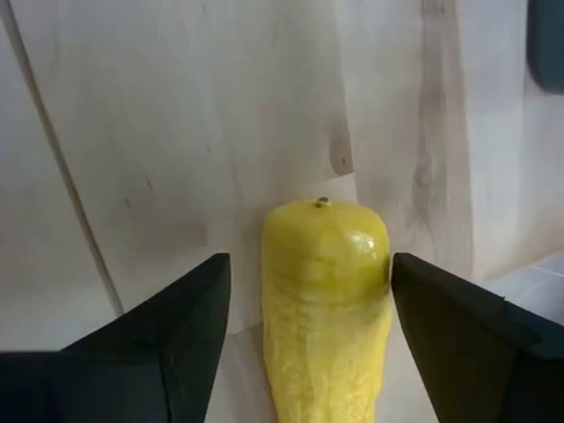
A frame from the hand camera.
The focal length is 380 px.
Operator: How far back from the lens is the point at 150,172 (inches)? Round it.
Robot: About 4 in.
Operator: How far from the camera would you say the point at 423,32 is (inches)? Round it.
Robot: 5 in or so.
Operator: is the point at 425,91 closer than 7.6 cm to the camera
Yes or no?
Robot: no
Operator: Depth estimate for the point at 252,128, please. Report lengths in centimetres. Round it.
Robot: About 12 cm from the camera.
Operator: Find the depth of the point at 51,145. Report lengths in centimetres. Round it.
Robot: That's 10 cm.
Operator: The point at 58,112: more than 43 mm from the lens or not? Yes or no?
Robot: yes
